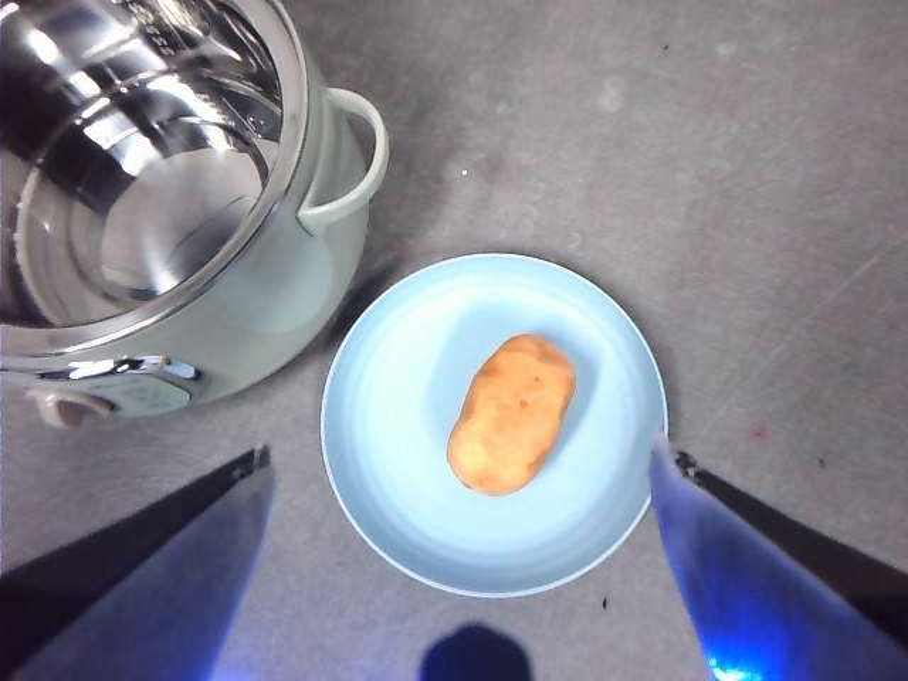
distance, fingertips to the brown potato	208 mm
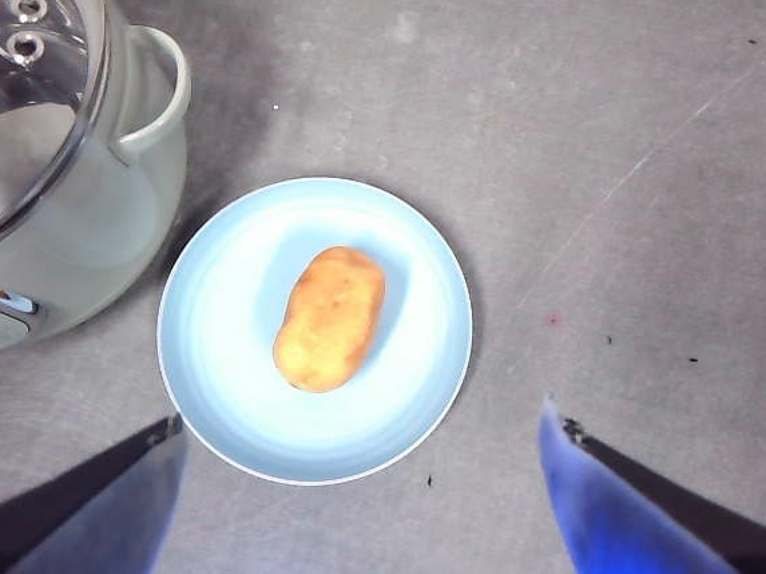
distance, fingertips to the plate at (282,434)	265 mm
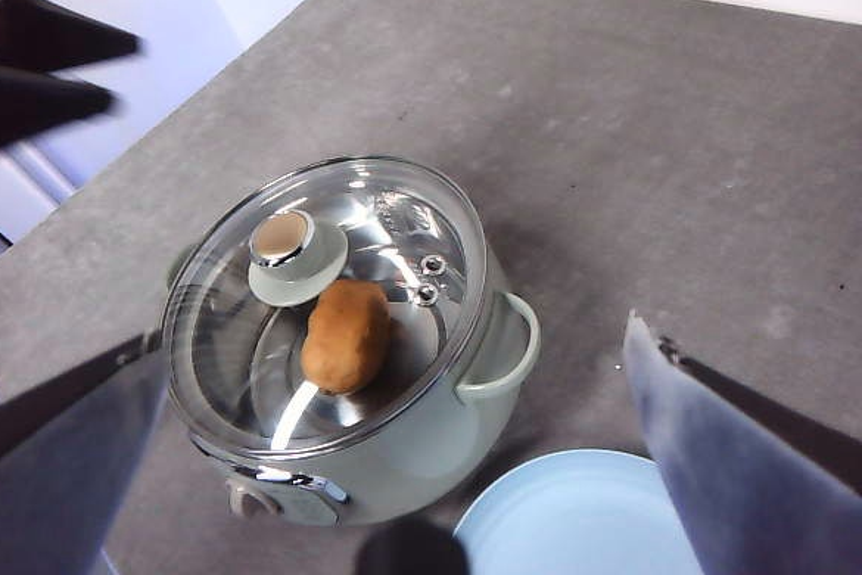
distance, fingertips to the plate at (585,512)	365 mm
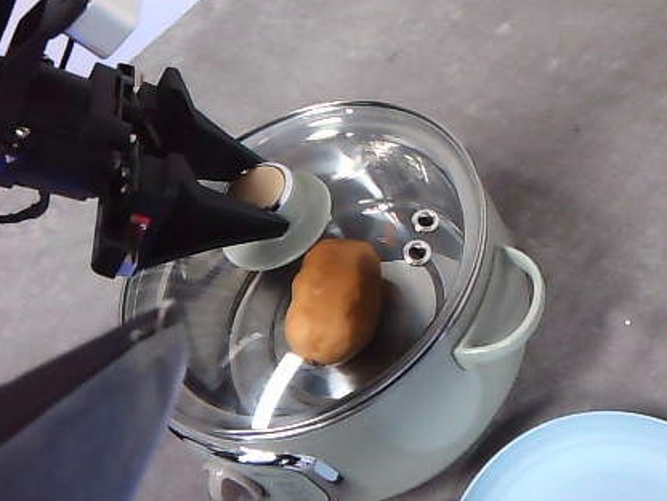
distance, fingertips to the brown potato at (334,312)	336 mm
